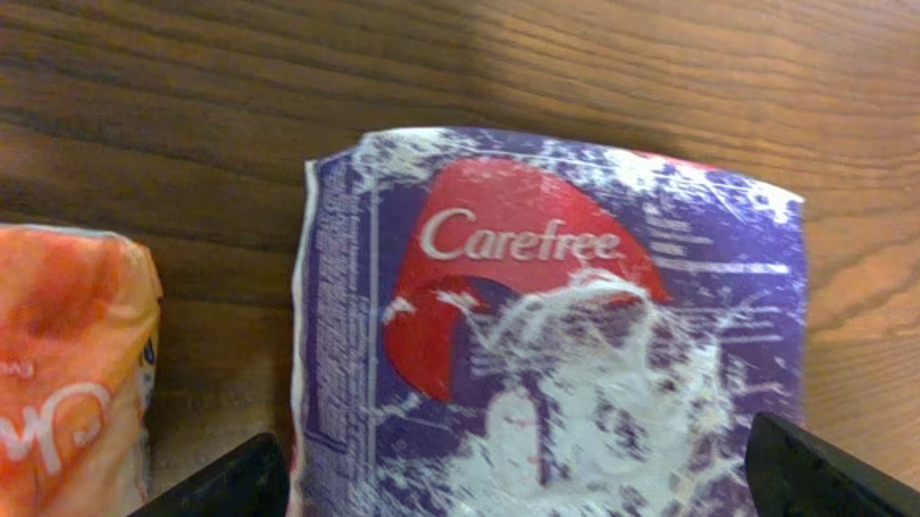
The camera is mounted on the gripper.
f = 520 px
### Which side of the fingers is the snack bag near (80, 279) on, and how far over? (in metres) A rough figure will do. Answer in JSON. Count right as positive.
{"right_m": -0.07}

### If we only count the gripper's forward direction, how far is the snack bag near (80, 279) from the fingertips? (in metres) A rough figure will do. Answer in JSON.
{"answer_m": 0.01}

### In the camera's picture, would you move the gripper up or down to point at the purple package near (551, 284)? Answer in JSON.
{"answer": "up"}

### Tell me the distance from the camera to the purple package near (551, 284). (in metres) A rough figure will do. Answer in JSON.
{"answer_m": 0.09}

